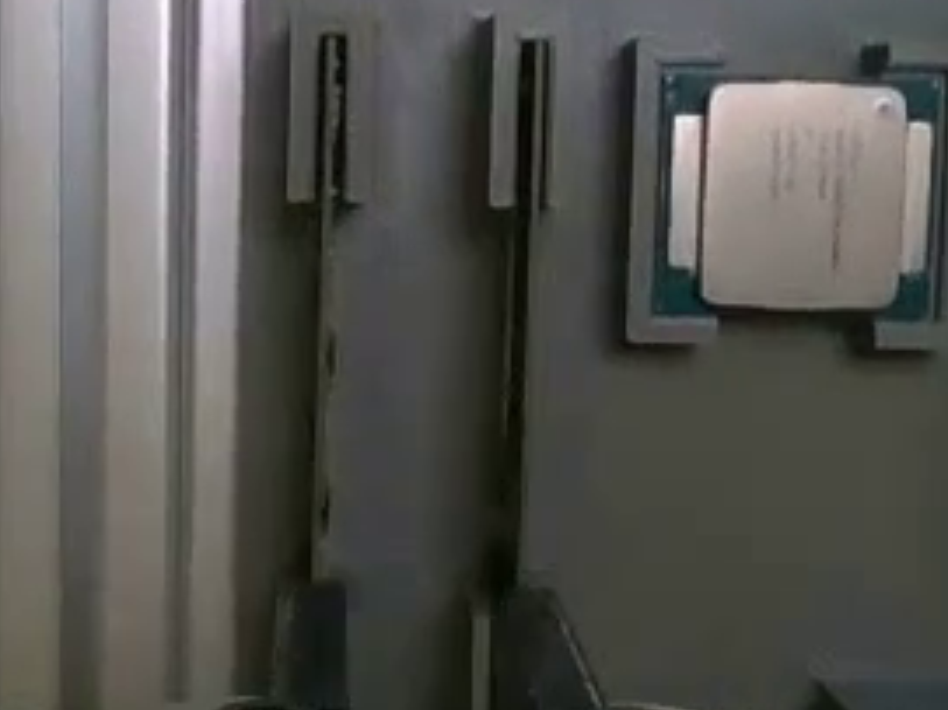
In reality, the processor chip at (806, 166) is 4 centimetres wide.
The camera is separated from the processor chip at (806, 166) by 26 centimetres.
